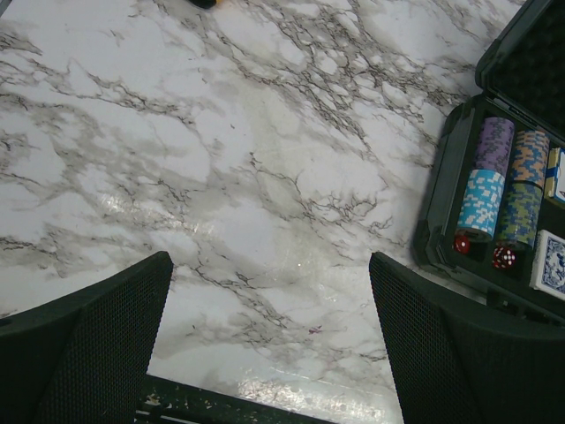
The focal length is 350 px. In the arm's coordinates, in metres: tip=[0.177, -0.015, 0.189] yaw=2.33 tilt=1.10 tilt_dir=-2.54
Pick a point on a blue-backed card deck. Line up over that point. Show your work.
Blue-backed card deck: at (548, 271)
Spot straight below the gripper: (217, 275)
Error right in the image ~ 0.338 m
Error up in the image ~ 0.006 m
Image right, in the arm's axes = (cos(yaw), sin(yaw)) = (cos(2.33), sin(2.33)) = (-0.688, 0.725)
Image up, in the arm's axes = (-sin(yaw), cos(yaw)) = (-0.725, -0.688)
Move = error right * image right + error up * image up = 0.338 * (-0.688, 0.725) + 0.006 * (-0.725, -0.688) = (-0.237, 0.241) m
Target = tip + move = (0.177, -0.015) + (-0.237, 0.241) = (-0.060, 0.226) m
Distance to move = sqrt((-0.237)**2 + 0.241**2) = 0.338 m
Lined up before the move (within 0.02 m)? 0.338 >= 0.02, so no
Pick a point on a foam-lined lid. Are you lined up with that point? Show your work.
Foam-lined lid: at (521, 70)
Spot straight below the gripper: (217, 275)
Error right in the image ~ 0.328 m
Error up in the image ~ 0.235 m
Image right, in the arm's axes = (cos(yaw), sin(yaw)) = (cos(2.33), sin(2.33)) = (-0.688, 0.725)
Image up, in the arm's axes = (-sin(yaw), cos(yaw)) = (-0.725, -0.688)
Move = error right * image right + error up * image up = 0.328 * (-0.688, 0.725) + 0.235 * (-0.725, -0.688) = (-0.396, 0.076) m
Target = tip + move = (0.177, -0.015) + (-0.396, 0.076) = (-0.219, 0.061) m
Distance to move = sqrt((-0.396)**2 + 0.076**2) = 0.403 m
Lined up (within 0.02 m)? 0.403 >= 0.02, so no
